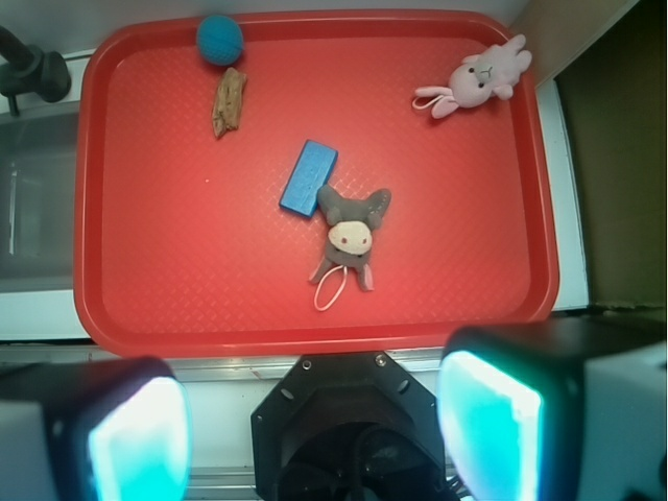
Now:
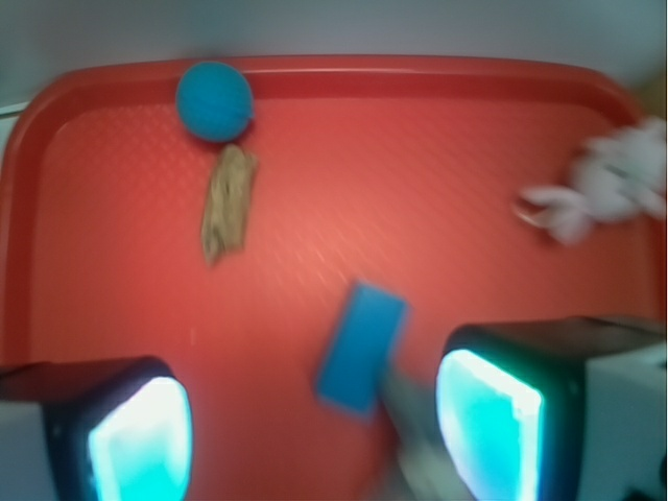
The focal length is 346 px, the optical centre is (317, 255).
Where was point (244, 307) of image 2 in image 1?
[239, 164]
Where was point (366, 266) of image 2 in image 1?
[315, 138]
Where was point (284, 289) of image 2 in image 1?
[264, 153]
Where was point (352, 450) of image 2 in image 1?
[307, 249]
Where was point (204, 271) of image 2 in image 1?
[214, 144]
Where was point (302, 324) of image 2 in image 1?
[275, 173]
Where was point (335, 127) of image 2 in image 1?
[296, 56]
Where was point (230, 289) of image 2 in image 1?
[230, 154]
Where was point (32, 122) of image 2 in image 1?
[102, 57]
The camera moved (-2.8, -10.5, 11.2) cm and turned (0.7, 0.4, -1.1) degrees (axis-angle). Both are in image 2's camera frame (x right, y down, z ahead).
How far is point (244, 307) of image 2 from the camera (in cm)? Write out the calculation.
In image 1: (239, 164)
Lens distortion: small
Corrected for the turn = (239, 164) rotated by (-0.7, -0.4, 1.1) degrees = (238, 167)
Parallax in y = 167 - 307 = -140 px
Pixels from centre = 167 - 255 = -88 px
Depth = (focal length * move down - pixels from centre * move ahead) / parallax = (346 * (-10.5) - (-88) * 11.2) / (-140) = (-3633 - (-985.6)) / (-140) = -2647.4 / (-140) = 18.9 cm
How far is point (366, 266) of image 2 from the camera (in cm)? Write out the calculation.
In image 1: (315, 138)
Lens distortion: small
Corrected for the turn = (315, 138) rotated by (-0.7, -0.4, 1.1) degrees = (315, 143)
Parallax in y = 143 - 266 = -123 px
Pixels from centre = 143 - 255 = -112 px
Depth = (focal length * move down - pixels from centre * move ahead) / parallax = (346 * (-10.5) - (-112) * 11.2) / (-123) = (-3633 - (-1254.4)) / (-123) = -2378.6 / (-123) = 19.3 cm
